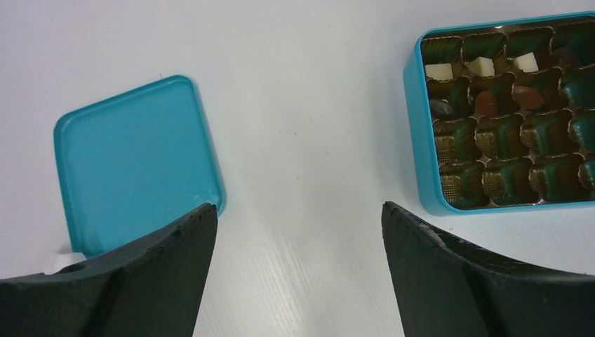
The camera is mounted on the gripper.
To get closer to the lid, which way should the gripper slide sideways in the camera's view, right or left?
[A] left
[B] right
A
In photo terms, if a rope tied to the lid is pulled leftwards, does the lid move away from the centre or toward the centre?
[A] toward the centre
[B] away from the centre
B
